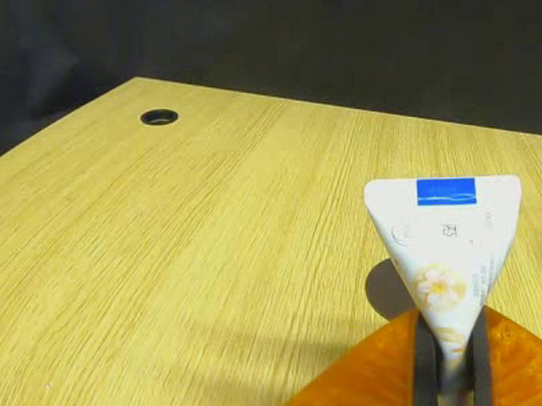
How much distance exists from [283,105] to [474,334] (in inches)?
23.06

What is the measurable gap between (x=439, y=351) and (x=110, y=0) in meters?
0.704

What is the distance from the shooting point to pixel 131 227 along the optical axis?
41.9 cm

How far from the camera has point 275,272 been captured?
373mm

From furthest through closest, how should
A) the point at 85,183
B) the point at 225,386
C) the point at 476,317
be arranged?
1. the point at 85,183
2. the point at 225,386
3. the point at 476,317

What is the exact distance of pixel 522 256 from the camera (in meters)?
0.370

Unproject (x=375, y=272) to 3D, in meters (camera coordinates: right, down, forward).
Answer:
(0.088, 0.070, 0.369)

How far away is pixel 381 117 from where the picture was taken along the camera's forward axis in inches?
24.51

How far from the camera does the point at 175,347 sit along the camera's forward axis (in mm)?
306

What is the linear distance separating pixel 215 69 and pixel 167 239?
35.9cm

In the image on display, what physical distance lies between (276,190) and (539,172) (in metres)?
0.353

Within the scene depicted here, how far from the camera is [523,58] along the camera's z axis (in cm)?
49.5

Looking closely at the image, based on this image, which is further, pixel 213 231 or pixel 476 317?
pixel 213 231

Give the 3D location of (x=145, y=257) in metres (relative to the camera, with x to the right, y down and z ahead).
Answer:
(-0.118, 0.058, 0.386)

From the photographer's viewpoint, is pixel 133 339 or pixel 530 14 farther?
pixel 530 14

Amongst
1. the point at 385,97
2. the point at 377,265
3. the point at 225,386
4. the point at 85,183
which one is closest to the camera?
the point at 225,386

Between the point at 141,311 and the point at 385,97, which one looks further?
the point at 385,97

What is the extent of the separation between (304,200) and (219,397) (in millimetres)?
257

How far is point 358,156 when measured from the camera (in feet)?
1.765

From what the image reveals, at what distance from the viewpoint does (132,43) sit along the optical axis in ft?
2.125

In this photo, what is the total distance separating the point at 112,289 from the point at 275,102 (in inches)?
16.86

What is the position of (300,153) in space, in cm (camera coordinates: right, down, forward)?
(3.7, -6.9, 54.1)

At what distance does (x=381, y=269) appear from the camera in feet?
1.220
